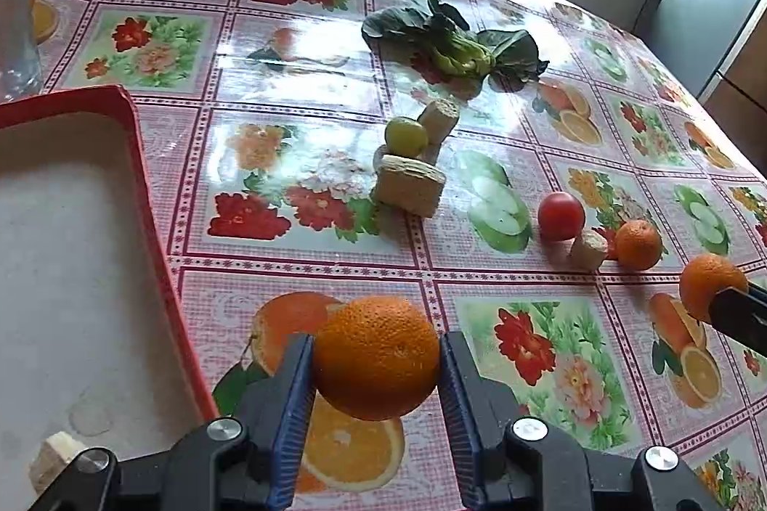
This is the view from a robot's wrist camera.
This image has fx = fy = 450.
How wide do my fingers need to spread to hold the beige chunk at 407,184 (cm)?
3.5 cm
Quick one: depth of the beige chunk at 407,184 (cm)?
23.7 cm
